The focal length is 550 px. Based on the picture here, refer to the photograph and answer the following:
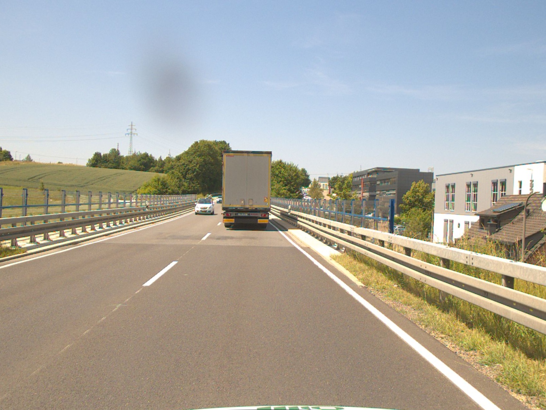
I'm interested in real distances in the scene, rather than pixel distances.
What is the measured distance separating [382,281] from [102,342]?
6.09m

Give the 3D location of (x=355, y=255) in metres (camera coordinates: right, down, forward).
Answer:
(2.16, 1.25, 14.40)

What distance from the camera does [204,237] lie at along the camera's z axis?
2328 cm

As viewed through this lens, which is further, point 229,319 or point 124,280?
point 124,280

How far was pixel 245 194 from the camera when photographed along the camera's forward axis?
28.1 metres

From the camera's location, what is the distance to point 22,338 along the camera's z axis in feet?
20.3

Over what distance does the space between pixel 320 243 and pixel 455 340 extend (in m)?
13.4

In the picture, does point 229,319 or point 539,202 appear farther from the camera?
point 539,202

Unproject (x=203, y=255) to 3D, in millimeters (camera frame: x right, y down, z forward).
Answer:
(-1959, 1364, 15544)

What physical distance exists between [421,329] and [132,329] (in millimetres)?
3538

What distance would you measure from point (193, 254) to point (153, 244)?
3.62 meters

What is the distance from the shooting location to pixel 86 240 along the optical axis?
19.9m

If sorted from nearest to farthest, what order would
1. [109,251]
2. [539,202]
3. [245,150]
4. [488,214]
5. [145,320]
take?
[145,320]
[109,251]
[245,150]
[539,202]
[488,214]

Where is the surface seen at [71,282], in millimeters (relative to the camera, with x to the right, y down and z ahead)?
(-3794, 1387, 10354)

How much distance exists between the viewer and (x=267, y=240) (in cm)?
2224

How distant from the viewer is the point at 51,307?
795 centimetres

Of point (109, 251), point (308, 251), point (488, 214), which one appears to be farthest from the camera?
point (488, 214)

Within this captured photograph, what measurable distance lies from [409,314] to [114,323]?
13.5ft

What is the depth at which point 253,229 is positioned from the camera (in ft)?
96.2

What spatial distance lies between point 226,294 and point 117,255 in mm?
7022

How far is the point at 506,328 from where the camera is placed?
633cm

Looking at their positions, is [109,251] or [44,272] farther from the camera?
[109,251]

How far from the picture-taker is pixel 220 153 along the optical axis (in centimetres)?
2778
